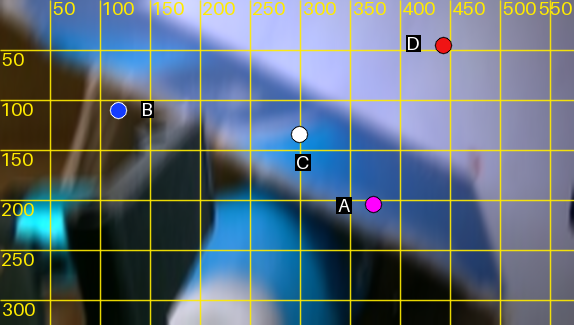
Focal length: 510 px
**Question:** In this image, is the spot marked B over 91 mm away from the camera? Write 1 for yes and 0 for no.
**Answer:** 1

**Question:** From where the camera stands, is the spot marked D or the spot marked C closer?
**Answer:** I'd say the spot marked C.

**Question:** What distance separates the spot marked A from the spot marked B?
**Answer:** Approximately 95 mm.

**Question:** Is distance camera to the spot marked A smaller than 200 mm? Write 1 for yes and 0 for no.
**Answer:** 1

